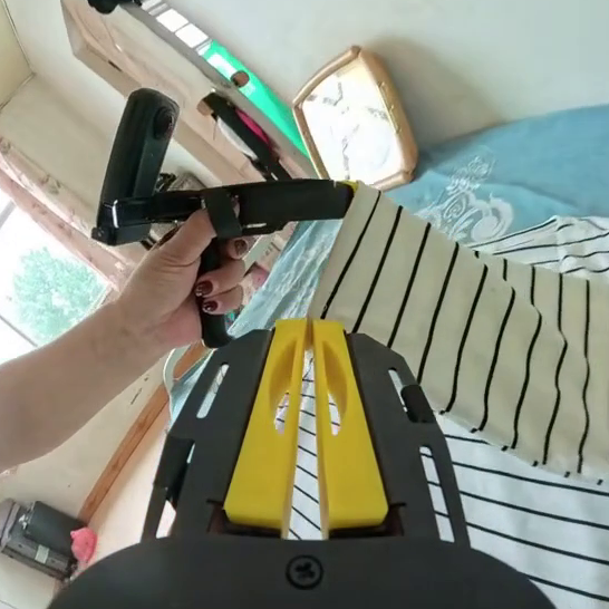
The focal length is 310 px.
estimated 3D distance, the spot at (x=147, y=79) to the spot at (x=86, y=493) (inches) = 168.1
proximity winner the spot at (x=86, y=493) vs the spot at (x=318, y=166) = spot at (x=318, y=166)
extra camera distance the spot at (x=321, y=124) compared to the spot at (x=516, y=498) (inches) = 29.5
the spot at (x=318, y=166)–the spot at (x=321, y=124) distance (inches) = 5.9
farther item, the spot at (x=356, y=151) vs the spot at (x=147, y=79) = spot at (x=147, y=79)
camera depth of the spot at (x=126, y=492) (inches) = 98.8
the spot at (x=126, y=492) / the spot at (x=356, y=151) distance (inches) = 136.9
